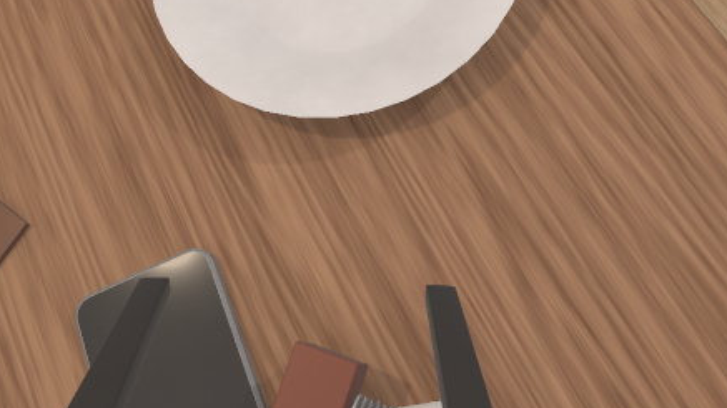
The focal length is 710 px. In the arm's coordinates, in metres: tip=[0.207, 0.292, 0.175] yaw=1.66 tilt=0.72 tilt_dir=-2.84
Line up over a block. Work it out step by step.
Block: at (320, 388)
Where the gripper would land if it went straight down: (375, 325)
Error right in the picture ≈ -0.017 m
Error up in the picture ≈ -0.027 m
Picture right, in the arm's axes = (cos(yaw), sin(yaw)) = (cos(1.66), sin(1.66)) = (-0.089, 0.996)
Picture up, in the arm's axes = (-sin(yaw), cos(yaw)) = (-0.996, -0.089)
Move = error right · picture right + error up · picture up = -0.017 · (-0.089, 0.996) + (-0.027) · (-0.996, -0.089) = (0.028, -0.015) m
New position = tip + move = (0.207, 0.292) + (0.028, -0.015) = (0.235, 0.277) m
Distance to move = √(0.028² + (-0.015)²) = 0.032 m
Lined up already (within 0.02 m)? 0.032 ≥ 0.02, so no
